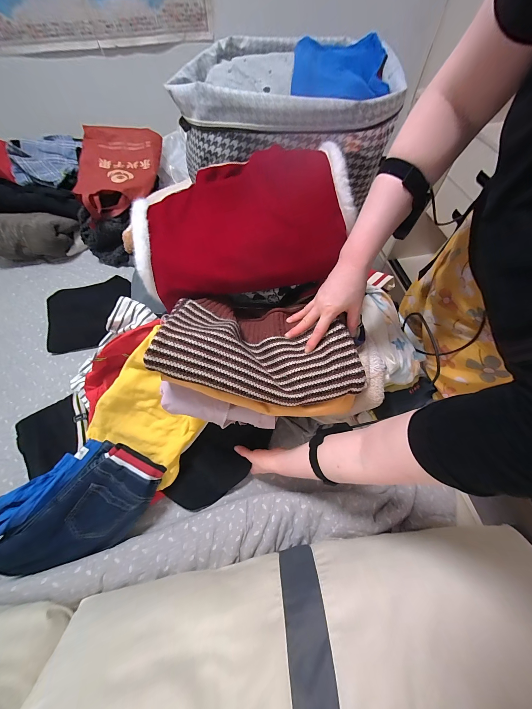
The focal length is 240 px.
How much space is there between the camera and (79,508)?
514 millimetres

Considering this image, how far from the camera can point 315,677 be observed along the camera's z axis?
344mm

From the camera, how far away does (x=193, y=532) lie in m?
0.568

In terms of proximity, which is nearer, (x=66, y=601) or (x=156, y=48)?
(x=66, y=601)

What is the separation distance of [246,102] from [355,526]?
2.982 ft

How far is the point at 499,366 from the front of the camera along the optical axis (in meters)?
0.487

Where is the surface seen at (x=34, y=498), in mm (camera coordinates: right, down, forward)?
(-481, 300, 504)

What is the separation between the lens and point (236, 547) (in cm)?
54.4

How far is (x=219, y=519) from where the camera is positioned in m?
0.571

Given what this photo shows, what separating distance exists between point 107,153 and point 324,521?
156.0 centimetres

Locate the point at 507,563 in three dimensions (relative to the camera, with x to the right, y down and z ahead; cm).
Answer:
(41.9, 36.2, 42.1)

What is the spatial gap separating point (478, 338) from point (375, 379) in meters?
0.239

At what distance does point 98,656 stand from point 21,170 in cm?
164.0

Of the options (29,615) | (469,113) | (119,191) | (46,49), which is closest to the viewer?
(469,113)

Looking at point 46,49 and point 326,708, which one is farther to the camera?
point 46,49

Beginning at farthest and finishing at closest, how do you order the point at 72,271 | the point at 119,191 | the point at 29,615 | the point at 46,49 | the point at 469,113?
the point at 46,49 > the point at 72,271 > the point at 119,191 > the point at 29,615 > the point at 469,113

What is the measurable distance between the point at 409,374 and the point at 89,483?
0.735 m

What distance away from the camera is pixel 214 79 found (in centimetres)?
63.8

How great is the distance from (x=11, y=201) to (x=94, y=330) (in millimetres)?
718

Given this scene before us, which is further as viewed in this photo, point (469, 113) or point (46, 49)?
point (46, 49)

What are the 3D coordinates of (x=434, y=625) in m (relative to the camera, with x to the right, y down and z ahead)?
(0.251, 0.404, 0.361)

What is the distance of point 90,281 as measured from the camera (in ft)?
3.349

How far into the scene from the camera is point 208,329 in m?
0.414
